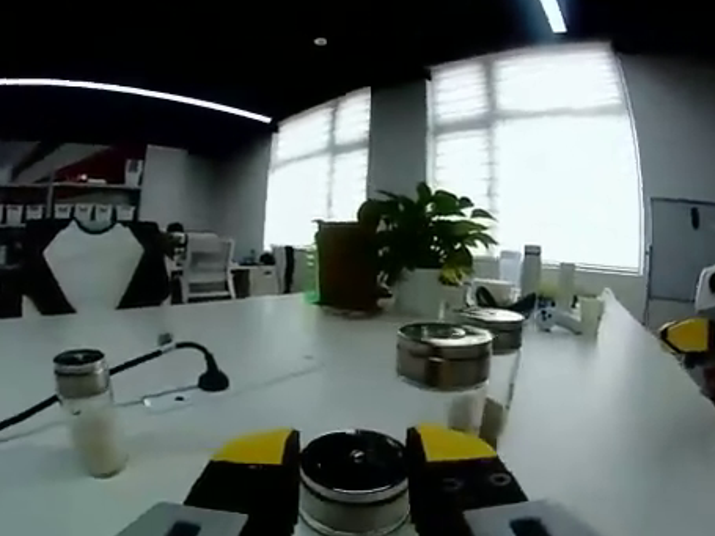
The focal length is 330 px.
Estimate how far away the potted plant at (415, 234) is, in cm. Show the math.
Physical span ≈ 33.8 cm
Opposite edges: (374, 198), (464, 278)
Span in the image = √((464 - 374)² + (278 - 198)²) = 120 px
Distance from the camera = focal length × physical span / span in the image = 330 × 33.8 / 120 = 92.9 cm
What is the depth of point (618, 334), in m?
0.656
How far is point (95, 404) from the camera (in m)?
0.161
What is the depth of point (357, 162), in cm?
324.4
